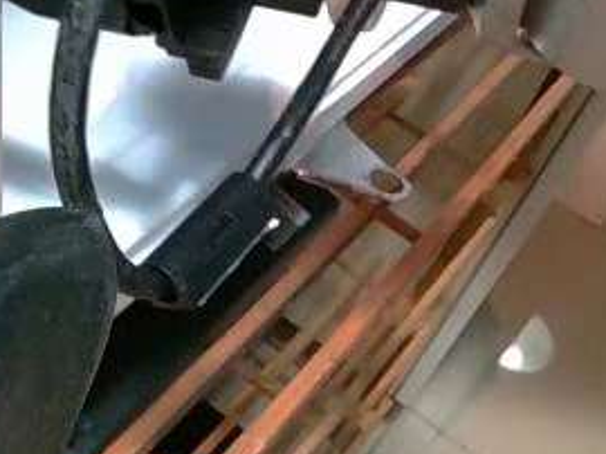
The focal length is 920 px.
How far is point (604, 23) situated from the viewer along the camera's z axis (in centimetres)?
20.4

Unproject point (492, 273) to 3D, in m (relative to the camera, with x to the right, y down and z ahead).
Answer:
(0.156, 0.038, 0.757)

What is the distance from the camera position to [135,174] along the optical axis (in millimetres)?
296

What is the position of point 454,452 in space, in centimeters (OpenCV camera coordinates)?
(16.5, 24.7, 101.6)

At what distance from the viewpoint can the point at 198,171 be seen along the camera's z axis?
304 mm

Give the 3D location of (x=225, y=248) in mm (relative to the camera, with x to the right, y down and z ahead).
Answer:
(-17, 5, 197)

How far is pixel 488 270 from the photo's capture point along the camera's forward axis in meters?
0.75

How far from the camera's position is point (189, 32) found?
0.22 meters

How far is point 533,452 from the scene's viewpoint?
104.0cm

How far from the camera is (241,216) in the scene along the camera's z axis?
200mm

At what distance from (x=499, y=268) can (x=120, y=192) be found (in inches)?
20.48

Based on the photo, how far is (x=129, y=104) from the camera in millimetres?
312

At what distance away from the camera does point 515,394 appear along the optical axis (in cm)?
107.6
